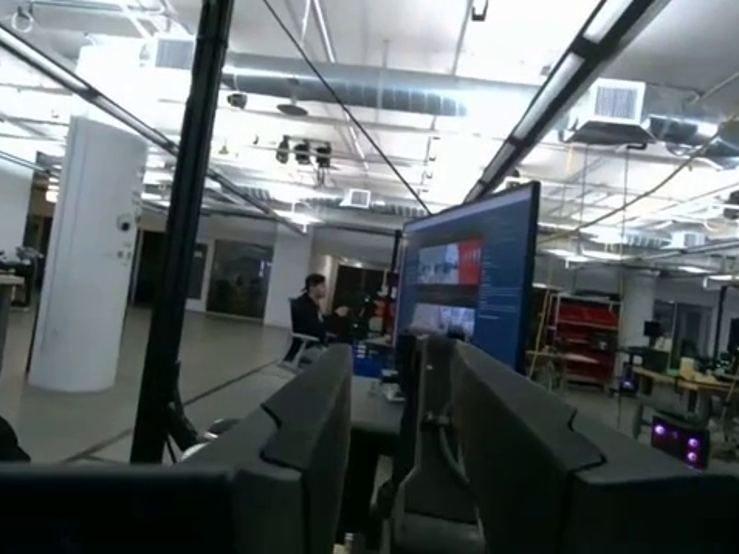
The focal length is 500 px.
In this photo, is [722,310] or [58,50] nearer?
[58,50]

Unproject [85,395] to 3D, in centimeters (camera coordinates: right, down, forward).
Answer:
(-233.2, 97.3, 403.6)

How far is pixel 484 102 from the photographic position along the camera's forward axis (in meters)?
3.70

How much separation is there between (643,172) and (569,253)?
1121mm

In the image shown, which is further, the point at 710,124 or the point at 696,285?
the point at 696,285

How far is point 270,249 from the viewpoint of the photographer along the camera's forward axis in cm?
587.1

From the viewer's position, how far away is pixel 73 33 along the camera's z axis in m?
3.92

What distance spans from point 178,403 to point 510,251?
68.3 centimetres

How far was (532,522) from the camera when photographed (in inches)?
2.71

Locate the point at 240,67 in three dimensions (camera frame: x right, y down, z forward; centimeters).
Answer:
(-95.8, -155.9, 369.9)

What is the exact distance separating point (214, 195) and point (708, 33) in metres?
4.77

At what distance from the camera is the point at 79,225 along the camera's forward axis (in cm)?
391.9

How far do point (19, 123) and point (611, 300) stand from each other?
22.224ft

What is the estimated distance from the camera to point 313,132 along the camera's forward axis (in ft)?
17.66

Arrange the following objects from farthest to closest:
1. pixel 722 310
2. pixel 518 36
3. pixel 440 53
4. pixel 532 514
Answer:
1. pixel 722 310
2. pixel 440 53
3. pixel 518 36
4. pixel 532 514

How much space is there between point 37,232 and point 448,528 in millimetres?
6496

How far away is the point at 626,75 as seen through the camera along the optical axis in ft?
12.42

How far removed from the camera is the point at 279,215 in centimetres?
585.5

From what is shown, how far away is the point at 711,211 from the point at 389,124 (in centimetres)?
363.5

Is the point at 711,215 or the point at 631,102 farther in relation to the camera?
the point at 711,215

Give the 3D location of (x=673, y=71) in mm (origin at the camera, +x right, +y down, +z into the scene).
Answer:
(2199, -1490, 3689)

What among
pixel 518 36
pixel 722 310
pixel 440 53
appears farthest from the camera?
pixel 722 310

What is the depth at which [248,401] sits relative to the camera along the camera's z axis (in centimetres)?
400.5
